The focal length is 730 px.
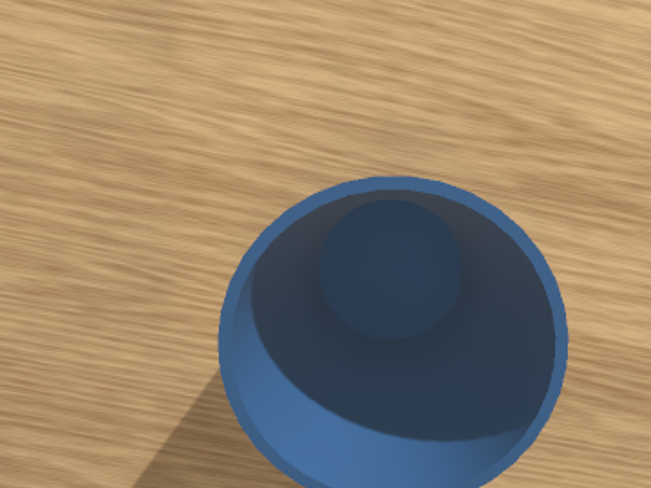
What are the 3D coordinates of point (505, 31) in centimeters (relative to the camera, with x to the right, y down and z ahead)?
(6.0, -7.0, 24.6)

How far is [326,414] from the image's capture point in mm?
203

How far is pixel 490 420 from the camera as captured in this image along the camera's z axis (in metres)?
0.186

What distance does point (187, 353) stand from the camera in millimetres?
274

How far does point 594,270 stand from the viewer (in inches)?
10.10

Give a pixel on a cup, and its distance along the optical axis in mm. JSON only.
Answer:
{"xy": [393, 342], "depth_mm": 260}

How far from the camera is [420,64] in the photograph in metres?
0.250

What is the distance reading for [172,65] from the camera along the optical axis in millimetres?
257

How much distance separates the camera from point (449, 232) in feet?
0.835

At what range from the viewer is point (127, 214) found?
26.7 centimetres
